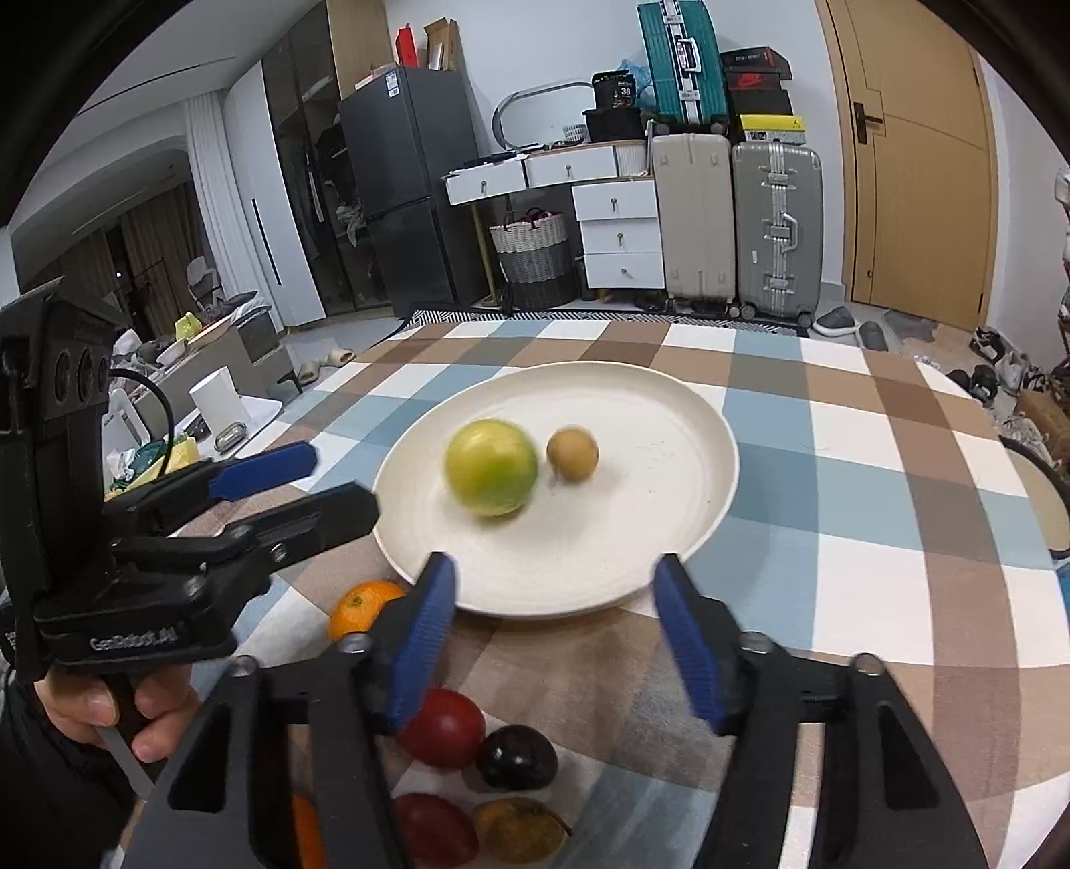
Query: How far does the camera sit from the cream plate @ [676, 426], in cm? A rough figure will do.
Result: 24 centimeters
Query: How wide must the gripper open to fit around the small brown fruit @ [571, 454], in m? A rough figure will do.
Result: 0.03 meters
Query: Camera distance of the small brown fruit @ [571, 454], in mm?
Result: 216 millimeters
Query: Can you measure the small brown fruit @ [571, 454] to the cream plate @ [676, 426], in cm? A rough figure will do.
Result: 7 centimeters
